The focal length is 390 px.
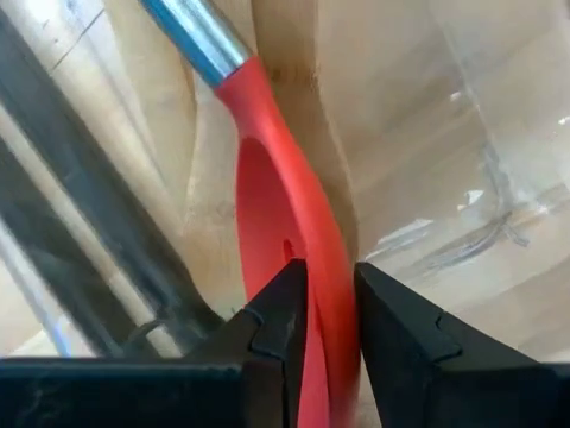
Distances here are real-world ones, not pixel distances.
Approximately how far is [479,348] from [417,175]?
11.8 centimetres

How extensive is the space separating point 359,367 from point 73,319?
0.204m

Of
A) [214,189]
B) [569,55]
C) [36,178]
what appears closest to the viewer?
[569,55]

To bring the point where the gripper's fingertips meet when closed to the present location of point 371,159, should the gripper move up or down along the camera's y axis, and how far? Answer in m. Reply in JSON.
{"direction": "up", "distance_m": 0.044}

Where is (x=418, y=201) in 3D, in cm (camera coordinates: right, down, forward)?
(6.0, -0.6, 17.1)

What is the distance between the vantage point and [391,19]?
15.7 centimetres

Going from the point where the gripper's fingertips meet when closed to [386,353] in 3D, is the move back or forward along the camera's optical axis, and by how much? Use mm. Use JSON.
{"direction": "back", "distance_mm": 33}

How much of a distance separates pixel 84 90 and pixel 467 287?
8.59 inches

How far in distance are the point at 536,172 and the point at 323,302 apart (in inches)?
4.76

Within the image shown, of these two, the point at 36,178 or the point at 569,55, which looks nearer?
the point at 569,55

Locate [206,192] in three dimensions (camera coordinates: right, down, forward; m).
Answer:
(-0.041, -0.011, 0.201)

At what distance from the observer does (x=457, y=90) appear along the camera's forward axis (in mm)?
156

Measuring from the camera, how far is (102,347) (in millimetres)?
227

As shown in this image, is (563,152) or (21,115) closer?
(563,152)

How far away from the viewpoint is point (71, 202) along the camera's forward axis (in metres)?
0.226

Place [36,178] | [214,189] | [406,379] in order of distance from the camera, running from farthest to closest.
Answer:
1. [36,178]
2. [214,189]
3. [406,379]

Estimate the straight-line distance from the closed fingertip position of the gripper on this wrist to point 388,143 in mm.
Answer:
85

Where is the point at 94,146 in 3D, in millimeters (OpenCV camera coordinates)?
(-105, -37, 213)

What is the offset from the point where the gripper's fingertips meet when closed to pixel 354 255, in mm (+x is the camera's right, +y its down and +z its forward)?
(21, 0, 76)

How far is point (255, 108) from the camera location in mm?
96

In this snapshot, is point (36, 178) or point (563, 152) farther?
point (36, 178)

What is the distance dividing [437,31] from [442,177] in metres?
0.059

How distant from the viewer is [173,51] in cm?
18.7

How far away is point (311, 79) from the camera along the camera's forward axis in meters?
0.172

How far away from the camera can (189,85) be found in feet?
0.619

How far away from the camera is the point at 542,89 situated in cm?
14.7

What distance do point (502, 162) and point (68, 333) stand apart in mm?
257
